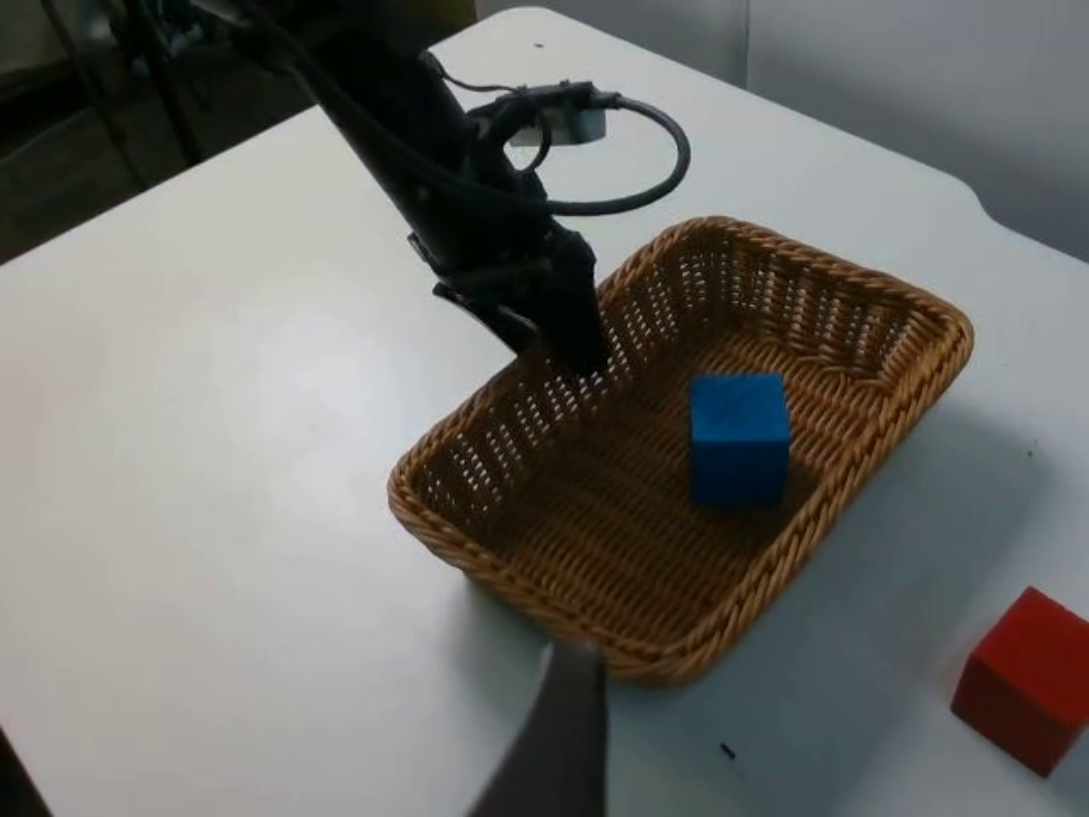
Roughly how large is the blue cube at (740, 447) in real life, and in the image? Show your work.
Physical size: about 6.9 cm
Endpoints: (739, 377), (741, 504)
Size in the image = sqrt((741 - 739)^2 + (504 - 377)^2) = 127 px
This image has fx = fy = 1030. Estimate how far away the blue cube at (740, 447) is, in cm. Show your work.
Depth = focal length * physical size / size in the image = 1030 * 6.9 / 127 = 56.0 cm
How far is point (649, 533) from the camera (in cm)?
55.8
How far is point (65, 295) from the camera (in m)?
0.765
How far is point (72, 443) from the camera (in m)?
0.659
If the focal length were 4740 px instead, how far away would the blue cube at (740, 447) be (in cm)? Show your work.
Depth = focal length * physical size / size in the image = 4740 * 6.9 / 127 = 257.5 cm
